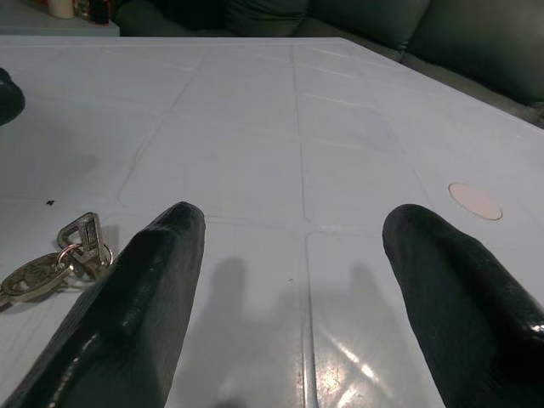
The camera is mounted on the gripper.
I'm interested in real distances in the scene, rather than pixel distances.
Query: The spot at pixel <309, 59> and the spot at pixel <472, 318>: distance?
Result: Approx. 0.526 metres.
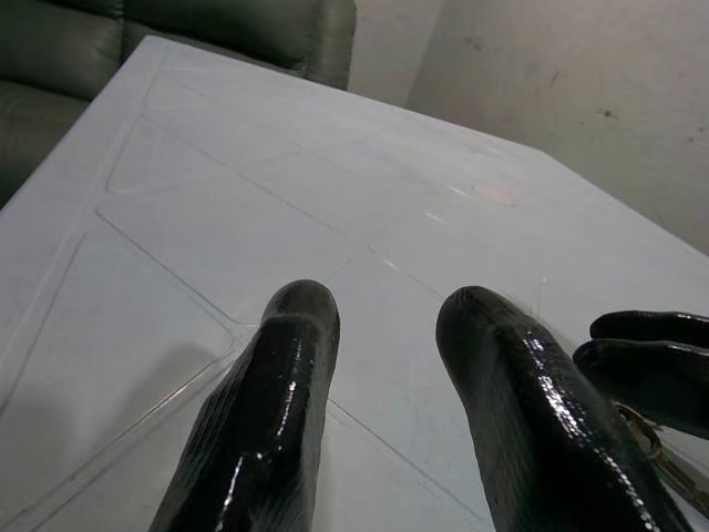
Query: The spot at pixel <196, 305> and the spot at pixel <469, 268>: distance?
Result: Approx. 0.186 metres.
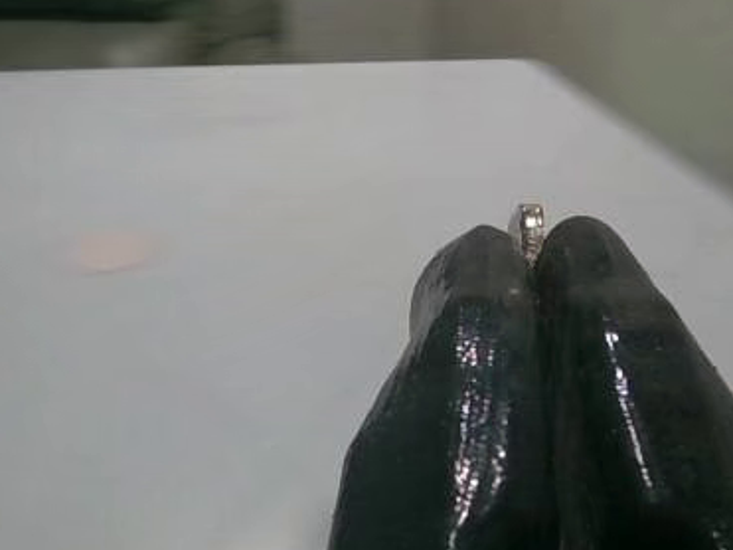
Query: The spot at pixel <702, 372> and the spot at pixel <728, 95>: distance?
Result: Approx. 0.896 metres.
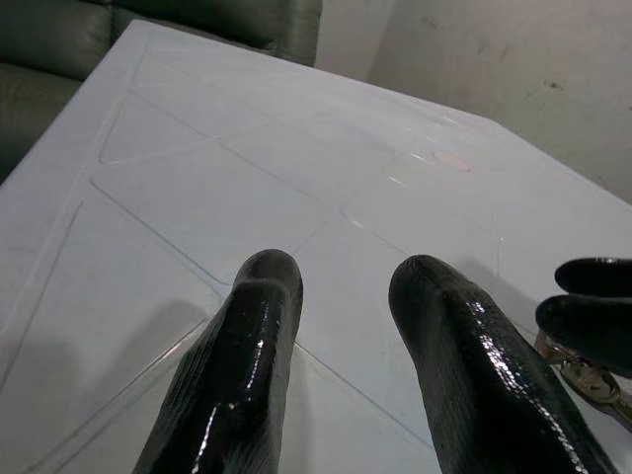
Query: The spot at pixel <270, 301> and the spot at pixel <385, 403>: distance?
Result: Approx. 0.093 metres.
